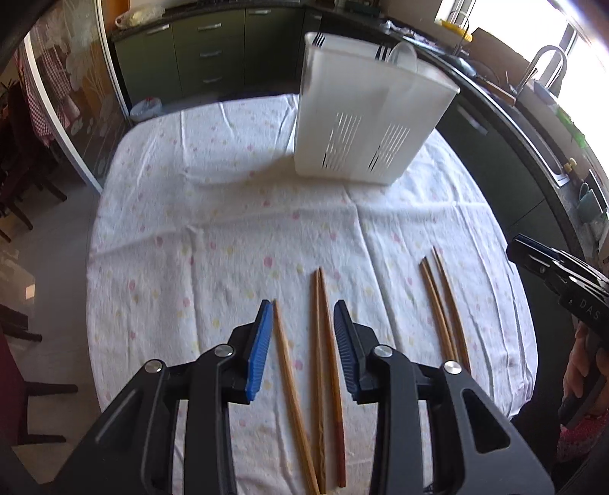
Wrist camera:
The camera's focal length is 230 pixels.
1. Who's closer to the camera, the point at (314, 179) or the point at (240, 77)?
the point at (314, 179)
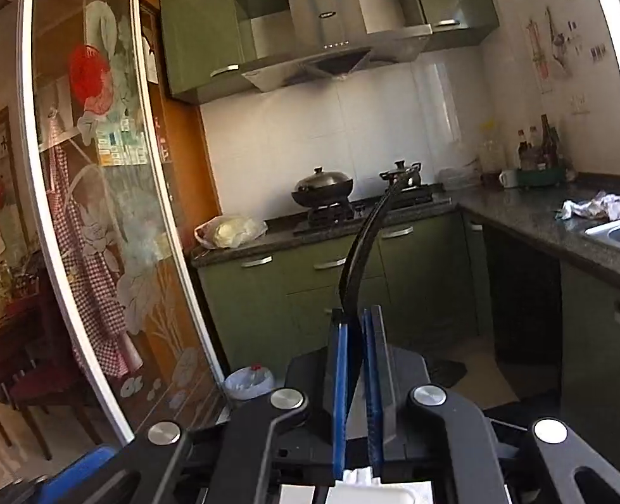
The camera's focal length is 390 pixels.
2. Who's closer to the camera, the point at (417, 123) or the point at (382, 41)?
the point at (382, 41)
